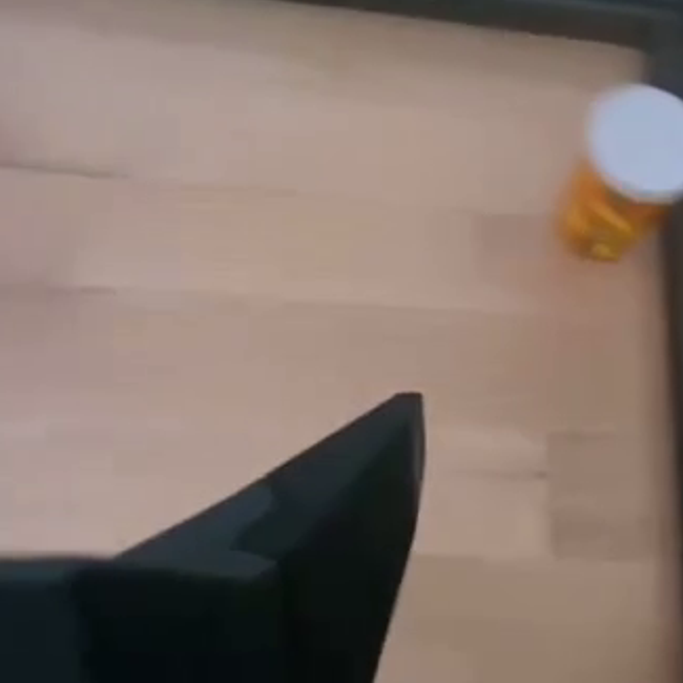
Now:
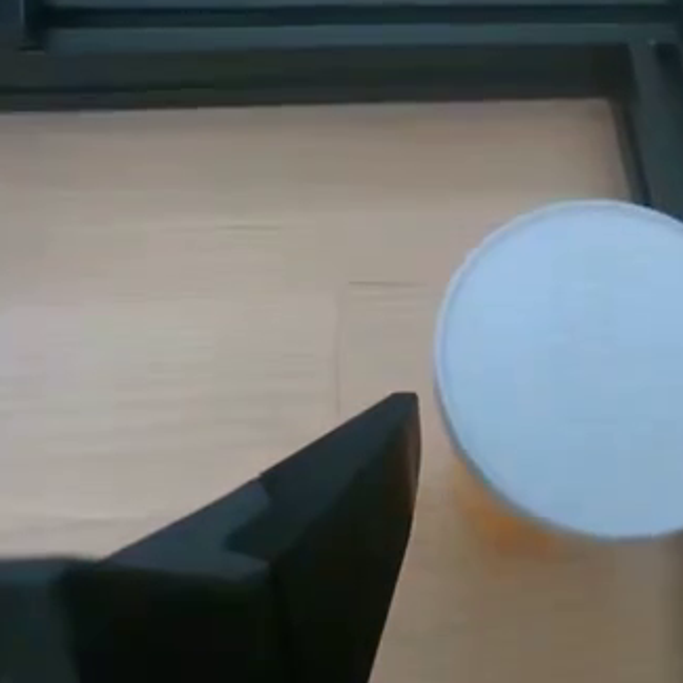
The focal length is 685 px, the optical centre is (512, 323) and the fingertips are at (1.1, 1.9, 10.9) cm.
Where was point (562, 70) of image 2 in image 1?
[617, 29]
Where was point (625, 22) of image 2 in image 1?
[653, 8]
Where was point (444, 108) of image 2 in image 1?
[553, 41]
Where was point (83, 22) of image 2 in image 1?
out of view
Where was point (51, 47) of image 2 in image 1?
out of view
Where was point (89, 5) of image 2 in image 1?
out of view
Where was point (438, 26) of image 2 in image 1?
out of view
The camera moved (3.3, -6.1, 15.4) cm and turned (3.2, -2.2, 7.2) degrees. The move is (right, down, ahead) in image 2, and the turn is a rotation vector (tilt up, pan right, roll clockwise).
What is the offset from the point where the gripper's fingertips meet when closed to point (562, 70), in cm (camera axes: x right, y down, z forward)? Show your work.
Same point in image 1: (617, 29)
Lens distortion: small
Without the rotation = (617, 29) rotated by (-3.2, 2.2, -7.2) degrees = (607, 60)
Disparity in x = 607 - 562 = 45 px
Pixels from centre = 607 - 512 = 95 px
Depth = (focal length * move right - pixels from centre * move ahead) / disparity = (685 * 3.3 - 95 * 15.4) / 45 = (2260.5 - 1463) / 45 = 797.5 / 45 = 17.7 cm
Right of the camera = (x - centre x) * depth / focal length = (562 - 512) * 17.7 / 685 = 1.3 cm
Down from the camera = (y - centre y) * depth / focal length = (70 - 323) * 17.7 / 685 = -6.5 cm
Offset = (right, down, depth) - fingertips = (1.3, -6.5, 17.7) - (1.1, 1.9, 10.9) = (0.2, -8.4, 6.8) cm
If I closed now, would that point be between the fingertips? no
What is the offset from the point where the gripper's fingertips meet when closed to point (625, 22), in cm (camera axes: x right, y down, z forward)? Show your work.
Same point in image 1: (653, 8)
Lens distortion: small, but the shift is too small to rely on once the turn is undone
Depth by eye ~ 17.4 cm
Right of the camera = (x - centre x) * depth / focal length = (625 - 512) * 17.4 / 685 = 2.9 cm
Down from the camera = (y - centre y) * depth / focal length = (22 - 323) * 17.4 / 685 = -7.6 cm
Offset = (right, down, depth) - fingertips = (2.9, -7.6, 17.4) - (1.1, 1.9, 10.9) = (1.8, -9.5, 6.5) cm
If I closed now, would that point be between the fingertips? no
